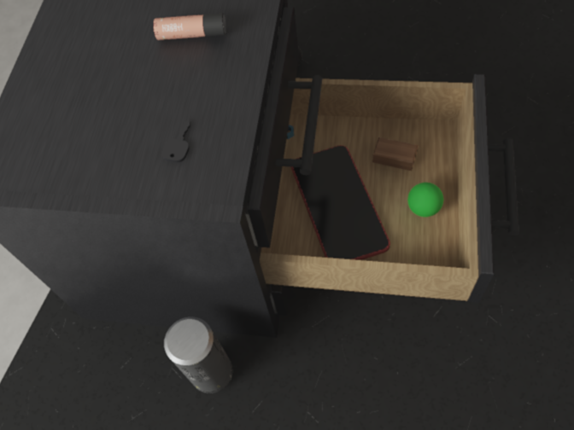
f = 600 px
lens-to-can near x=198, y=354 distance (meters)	0.628
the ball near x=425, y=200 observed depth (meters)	0.673
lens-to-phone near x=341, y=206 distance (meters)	0.711
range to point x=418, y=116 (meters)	0.769
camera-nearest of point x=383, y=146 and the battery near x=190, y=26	battery near x=190, y=26
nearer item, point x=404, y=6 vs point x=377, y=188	point x=377, y=188
